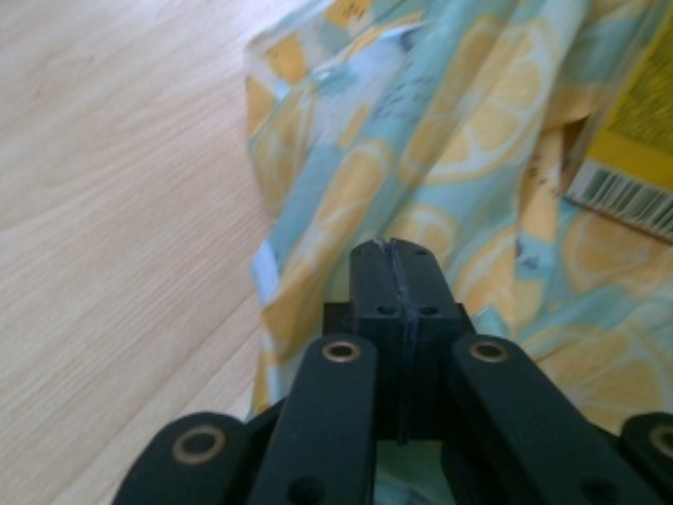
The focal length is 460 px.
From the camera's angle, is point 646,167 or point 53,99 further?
point 53,99

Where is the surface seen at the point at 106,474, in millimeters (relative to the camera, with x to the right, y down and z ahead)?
(-67, 65, 133)

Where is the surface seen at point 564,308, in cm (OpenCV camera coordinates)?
(6.4, 1.6, 12.6)

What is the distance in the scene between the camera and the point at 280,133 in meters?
0.17

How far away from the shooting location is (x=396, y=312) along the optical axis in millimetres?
81

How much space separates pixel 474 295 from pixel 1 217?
7.22 inches

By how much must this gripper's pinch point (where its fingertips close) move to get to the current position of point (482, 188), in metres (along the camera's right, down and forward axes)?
(0.032, -0.026, 0.019)

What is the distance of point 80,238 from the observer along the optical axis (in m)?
0.17

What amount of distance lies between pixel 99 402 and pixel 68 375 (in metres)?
0.02

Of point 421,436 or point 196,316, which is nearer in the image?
point 421,436

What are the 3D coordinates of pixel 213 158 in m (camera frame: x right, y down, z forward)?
(-0.049, -0.038, 0.184)

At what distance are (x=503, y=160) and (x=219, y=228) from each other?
3.94 inches

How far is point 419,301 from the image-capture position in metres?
0.08

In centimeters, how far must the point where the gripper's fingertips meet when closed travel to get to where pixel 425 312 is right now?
3.2

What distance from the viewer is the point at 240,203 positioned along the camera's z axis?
17.3cm

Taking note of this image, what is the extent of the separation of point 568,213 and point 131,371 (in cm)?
15.4

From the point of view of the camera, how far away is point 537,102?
135 mm

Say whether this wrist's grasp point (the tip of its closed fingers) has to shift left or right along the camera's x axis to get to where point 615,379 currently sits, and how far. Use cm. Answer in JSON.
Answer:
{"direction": "right", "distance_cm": 5.6}

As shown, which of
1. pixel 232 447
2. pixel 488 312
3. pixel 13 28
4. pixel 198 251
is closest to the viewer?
pixel 232 447

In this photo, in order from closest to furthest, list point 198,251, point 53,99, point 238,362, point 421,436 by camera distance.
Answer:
point 421,436 < point 238,362 < point 198,251 < point 53,99

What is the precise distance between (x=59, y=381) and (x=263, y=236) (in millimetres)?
81

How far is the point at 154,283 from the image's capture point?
161 millimetres

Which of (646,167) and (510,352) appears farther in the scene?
(646,167)

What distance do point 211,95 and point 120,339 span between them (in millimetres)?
111

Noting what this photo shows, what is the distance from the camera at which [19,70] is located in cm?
22.4

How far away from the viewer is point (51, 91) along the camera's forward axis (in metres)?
0.21

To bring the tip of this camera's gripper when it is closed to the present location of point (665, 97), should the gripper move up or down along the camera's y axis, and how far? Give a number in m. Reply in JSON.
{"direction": "up", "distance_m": 0.045}
